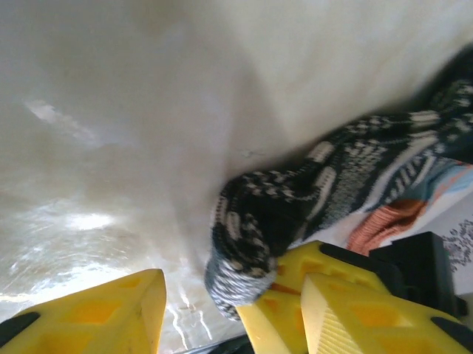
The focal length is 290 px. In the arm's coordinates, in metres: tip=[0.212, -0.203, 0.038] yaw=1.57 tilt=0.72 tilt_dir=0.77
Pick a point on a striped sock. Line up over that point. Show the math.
Striped sock: at (310, 191)
Going straight down, the gripper lands at: (197, 224)
Offset right in the picture ≈ 0.040 m
Offset up in the picture ≈ 0.008 m
Picture right, in the arm's axes = (cos(yaw), sin(yaw)) = (cos(1.57), sin(1.57)) = (0.001, 1.000)
Picture up, in the arm's axes = (-sin(yaw), cos(yaw)) = (-1.000, 0.001)
Move = offset right * picture right + offset up * picture up = 0.040 * (0.001, 1.000) + 0.008 * (-1.000, 0.001) = (-0.008, 0.040) m
Target = tip + move = (0.212, -0.203) + (-0.008, 0.040) = (0.204, -0.163) m
Length of the move = sqrt((-0.008)^2 + 0.040^2) = 0.041 m
Lined up to begin with (within 0.02 m)? 0.041 >= 0.02, so no
